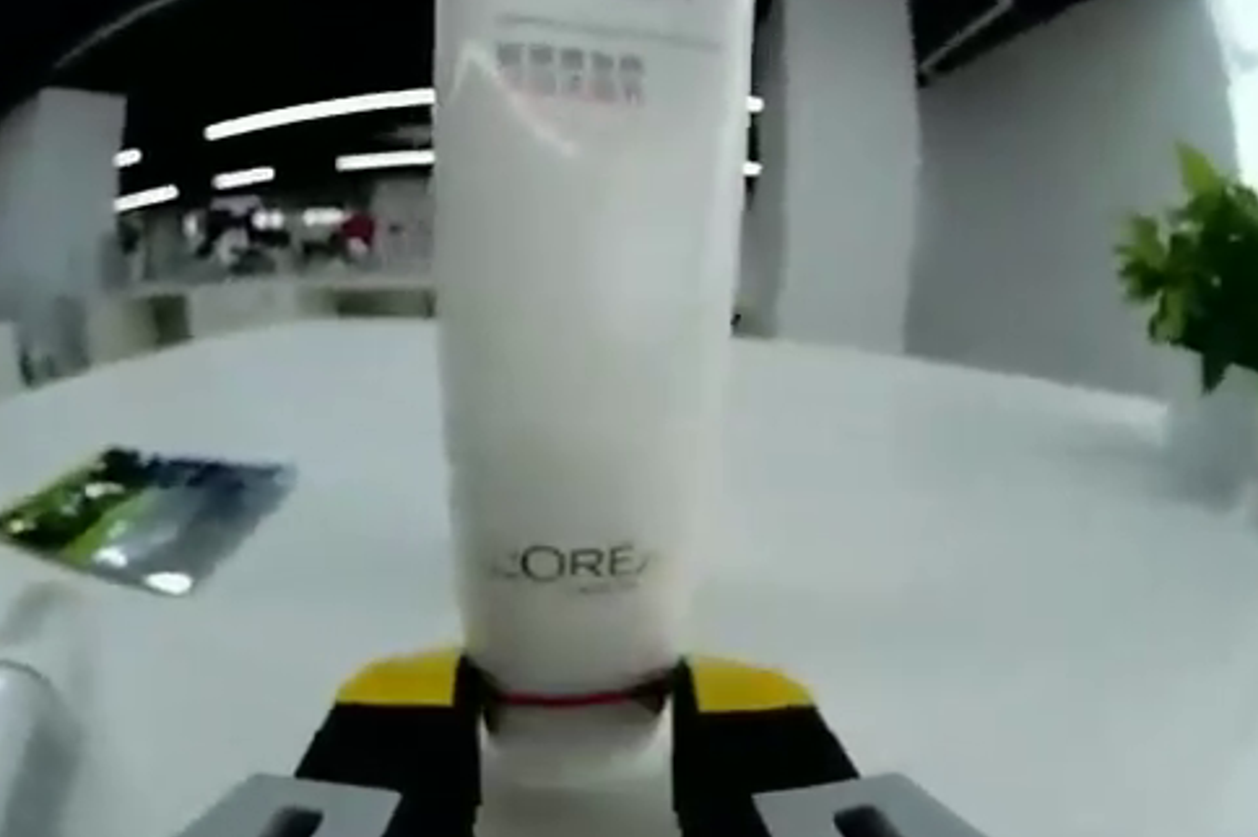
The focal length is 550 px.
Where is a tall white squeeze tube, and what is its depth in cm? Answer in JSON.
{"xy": [593, 3], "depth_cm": 6.4}
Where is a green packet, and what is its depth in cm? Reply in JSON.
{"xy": [144, 521], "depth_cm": 19.7}
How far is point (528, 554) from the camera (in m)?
0.084
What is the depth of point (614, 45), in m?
0.067
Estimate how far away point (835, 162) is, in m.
2.170
